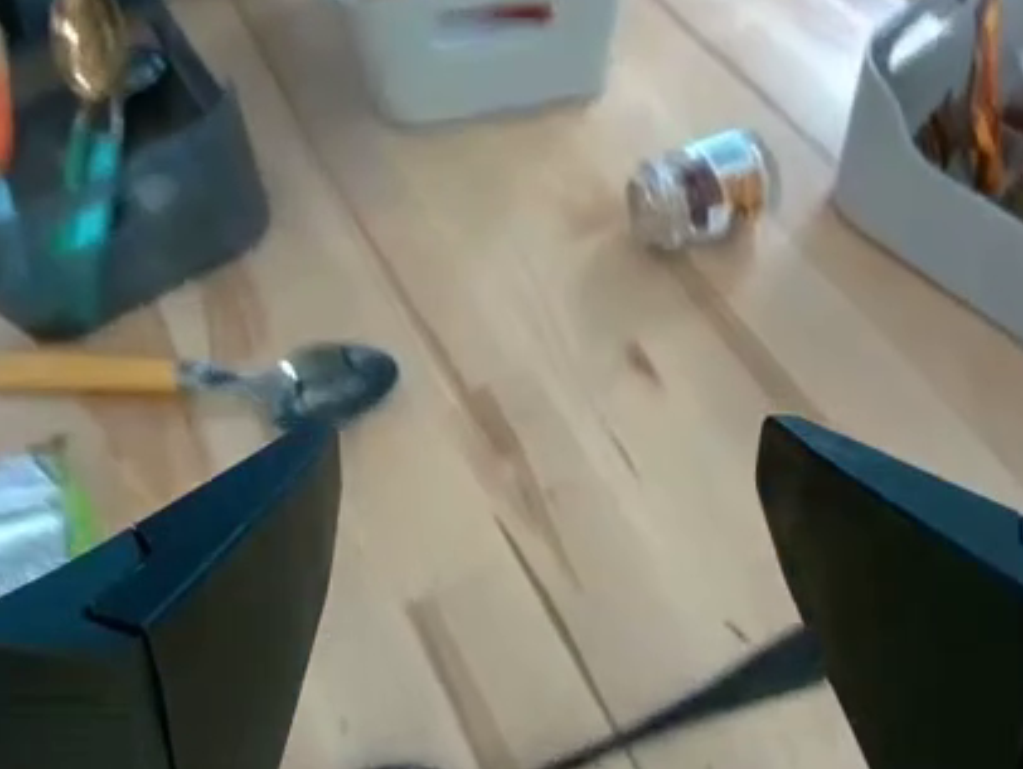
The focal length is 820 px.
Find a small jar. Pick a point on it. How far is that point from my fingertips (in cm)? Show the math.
Where the fingertips would meet: pixel (569, 465), depth ≈ 10.9 cm
Small jar: pixel (699, 192), depth ≈ 34.1 cm
Forward = object depth − fingertip depth = 34.1 − 10.9 = 23.2 cm
Right of the fingertips ≈ 7.7 cm
Down from the fingertips ≈ -7.4 cm
Distance = √(forward² + right² + down²) = √(23.2² + 7.7² + (-7.4)²) = 25.5 cm
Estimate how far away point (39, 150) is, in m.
0.428
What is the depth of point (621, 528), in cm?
30.2
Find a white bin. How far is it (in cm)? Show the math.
Position in the image: (457, 64)
Edges: (336, 0), (616, 0)
Span in pixels = 616 − 336 = 280 px
Physical span ≈ 12.5 cm
Depth = focal length × physical span / span in pixels = 820 × 12.5 / 280 = 36.6 cm
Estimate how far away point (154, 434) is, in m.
0.337
